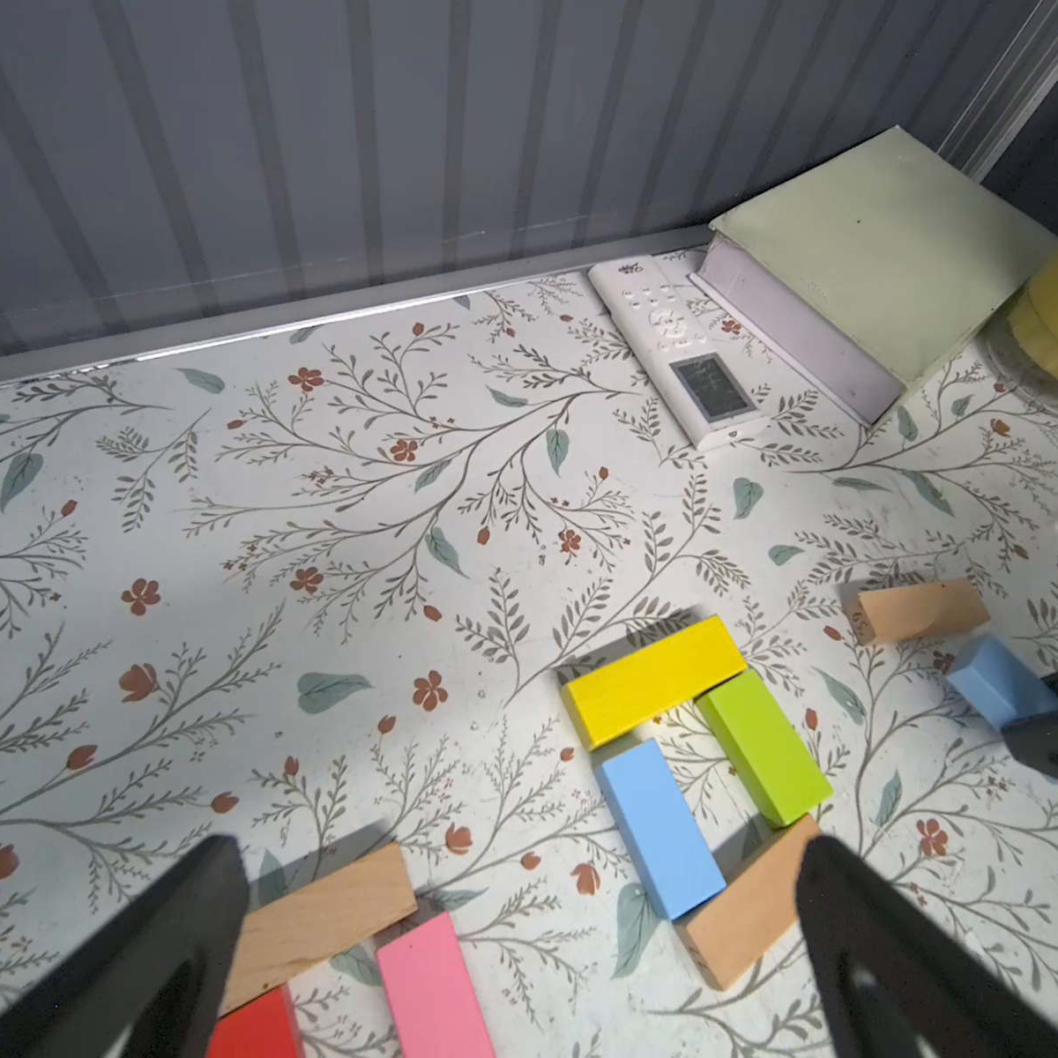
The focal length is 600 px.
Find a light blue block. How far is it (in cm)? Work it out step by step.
Pixel: (1000, 690)
Endpoints: (976, 710), (1023, 663)
Span in pixels = sqrt((1023 - 976)^2 + (710 - 663)^2) = 66 px
True span: about 3.2 cm
Distance = focal length * true span / span in pixels = 600 * 3.2 / 66 = 29.1 cm
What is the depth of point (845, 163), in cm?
48.9
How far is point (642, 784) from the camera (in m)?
0.26
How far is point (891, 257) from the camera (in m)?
0.44
